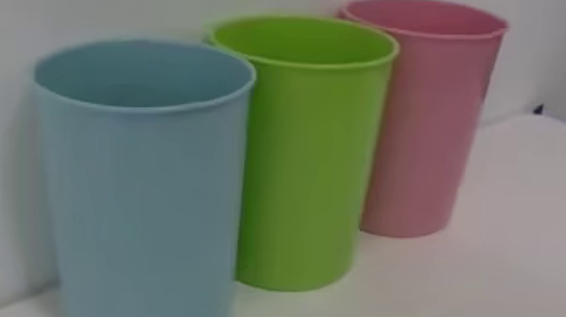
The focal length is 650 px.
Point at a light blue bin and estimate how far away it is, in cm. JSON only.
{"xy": [144, 170], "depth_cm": 43.6}
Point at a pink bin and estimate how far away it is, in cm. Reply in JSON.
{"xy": [441, 80], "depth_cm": 61.5}
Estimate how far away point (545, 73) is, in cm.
103.6
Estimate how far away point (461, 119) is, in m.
0.650
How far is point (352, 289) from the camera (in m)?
0.638
